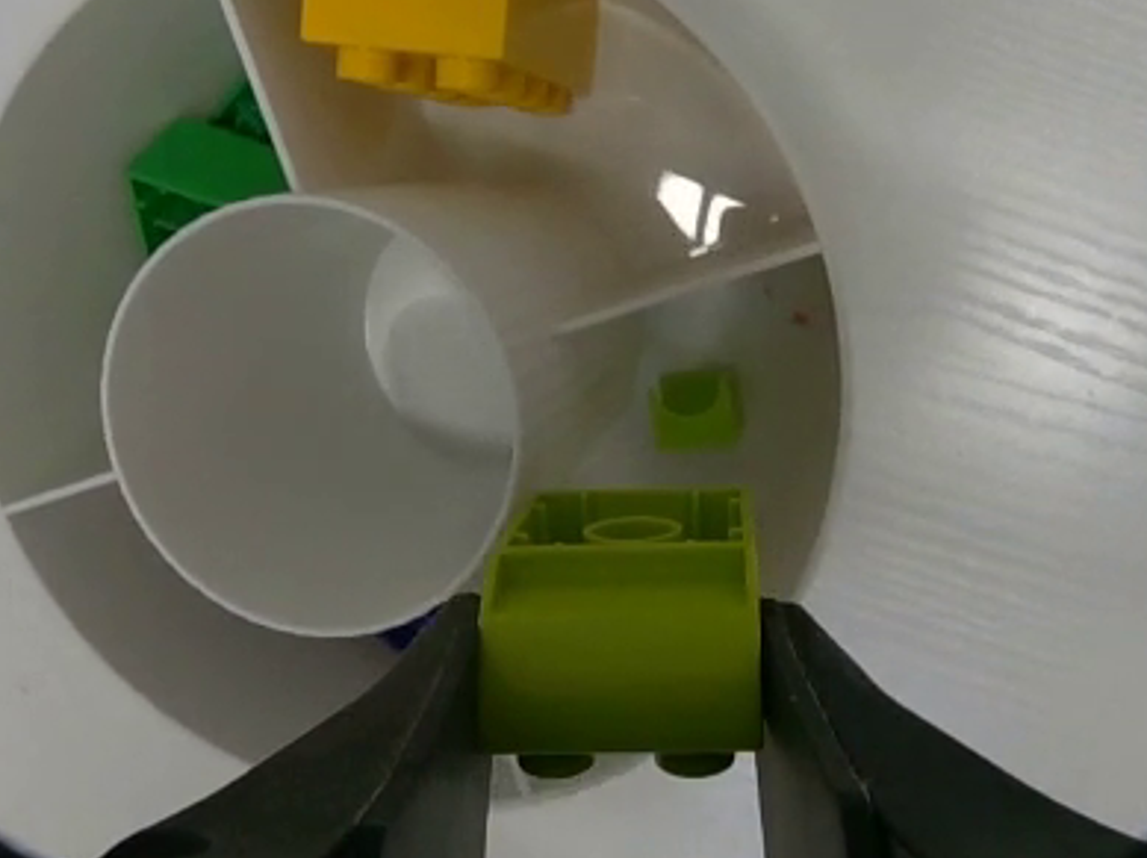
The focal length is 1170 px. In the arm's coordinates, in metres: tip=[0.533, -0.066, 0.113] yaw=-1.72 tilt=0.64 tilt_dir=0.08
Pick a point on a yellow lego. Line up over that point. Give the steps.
Yellow lego: pixel (437, 7)
Spot straight below the gripper: (624, 619)
Error right in the picture ≈ -0.032 m
Error up in the picture ≈ 0.079 m
Picture right, in the arm's axes = (cos(yaw), sin(yaw)) = (cos(-1.72), sin(-1.72)) = (-0.149, -0.989)
Picture up, in the arm's axes = (-sin(yaw), cos(yaw)) = (0.989, -0.149)
Move = error right × picture right + error up × picture up = -0.032 × (-0.149, -0.989) + 0.079 × (0.989, -0.149) = (0.083, 0.020) m
Goal = tip + move = (0.533, -0.066) + (0.083, 0.020) = (0.616, -0.046) m
Distance to move = √(0.083² + 0.020²) = 0.085 m
Already lined up (within 0.02 m)? 0.085 ≥ 0.02, so no
